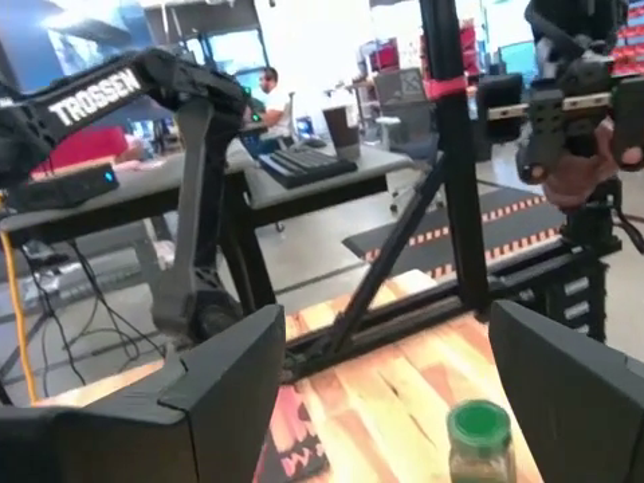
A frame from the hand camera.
Along the camera's viewing axis, pixel 46,354 is 8 ft out.
Along the camera's viewing axis, pixel 352,278 is 8 ft out.
Along the camera's viewing axis, pixel 346,44 is 14 ft out.
